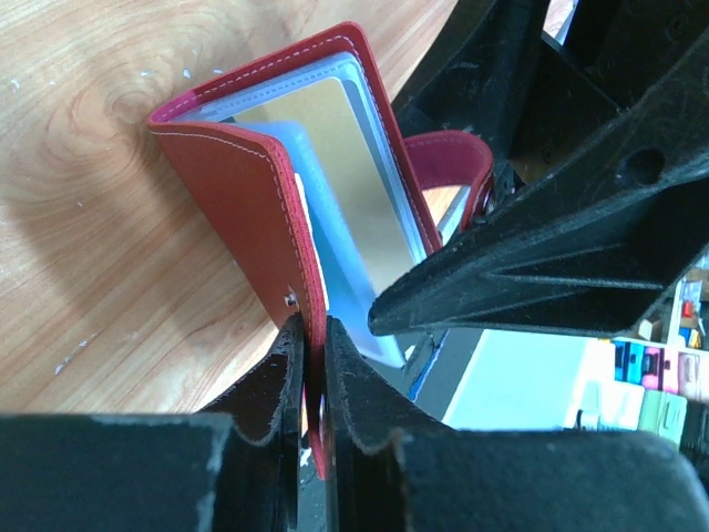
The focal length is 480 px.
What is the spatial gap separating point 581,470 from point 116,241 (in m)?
0.148

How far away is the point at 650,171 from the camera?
4.18 inches

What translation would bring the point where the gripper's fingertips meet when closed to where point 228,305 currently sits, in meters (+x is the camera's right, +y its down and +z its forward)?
(-0.038, -0.003, 0.040)

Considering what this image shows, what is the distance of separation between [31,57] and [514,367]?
0.484 m

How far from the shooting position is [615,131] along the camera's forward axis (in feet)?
0.358

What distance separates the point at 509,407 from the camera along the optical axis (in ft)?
1.656

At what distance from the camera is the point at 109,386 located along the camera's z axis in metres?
0.150

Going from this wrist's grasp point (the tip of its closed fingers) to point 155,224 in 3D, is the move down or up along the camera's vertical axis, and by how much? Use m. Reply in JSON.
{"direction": "up", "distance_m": 0.033}

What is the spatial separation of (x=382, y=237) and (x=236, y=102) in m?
0.063

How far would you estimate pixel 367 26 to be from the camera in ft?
0.812

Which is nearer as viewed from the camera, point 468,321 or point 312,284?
point 312,284

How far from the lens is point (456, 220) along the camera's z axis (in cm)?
35.9

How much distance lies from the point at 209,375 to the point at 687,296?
5094mm

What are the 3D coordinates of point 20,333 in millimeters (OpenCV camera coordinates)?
(-94, 19, 127)

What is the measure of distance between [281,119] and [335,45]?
0.083ft

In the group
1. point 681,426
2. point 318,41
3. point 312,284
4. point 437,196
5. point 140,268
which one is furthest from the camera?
point 681,426

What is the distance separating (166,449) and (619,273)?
13.5cm

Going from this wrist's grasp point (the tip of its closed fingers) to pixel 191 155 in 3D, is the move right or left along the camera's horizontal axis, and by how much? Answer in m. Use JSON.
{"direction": "left", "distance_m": 0.037}

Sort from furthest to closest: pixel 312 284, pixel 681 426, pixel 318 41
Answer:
pixel 681 426 > pixel 318 41 > pixel 312 284

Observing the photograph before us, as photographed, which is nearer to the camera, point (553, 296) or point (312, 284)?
point (312, 284)

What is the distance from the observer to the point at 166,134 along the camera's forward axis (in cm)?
14.4

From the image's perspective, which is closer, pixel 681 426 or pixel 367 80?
pixel 367 80

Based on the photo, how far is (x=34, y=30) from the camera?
12.4 centimetres

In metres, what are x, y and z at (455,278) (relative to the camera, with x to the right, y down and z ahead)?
(0.027, 0.003, 0.131)

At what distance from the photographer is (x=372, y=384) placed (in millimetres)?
93

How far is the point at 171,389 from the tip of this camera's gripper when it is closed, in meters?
0.064

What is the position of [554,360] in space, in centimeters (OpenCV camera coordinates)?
(26.3, 12.6, 65.1)
